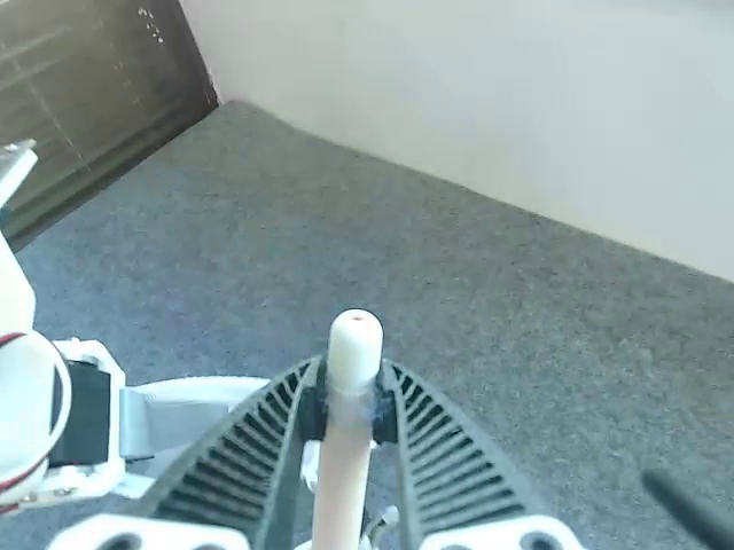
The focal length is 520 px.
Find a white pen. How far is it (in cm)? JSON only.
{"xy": [346, 423], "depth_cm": 12.6}
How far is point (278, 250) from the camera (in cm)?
52.7
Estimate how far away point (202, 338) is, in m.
0.469
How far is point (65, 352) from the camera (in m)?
0.167
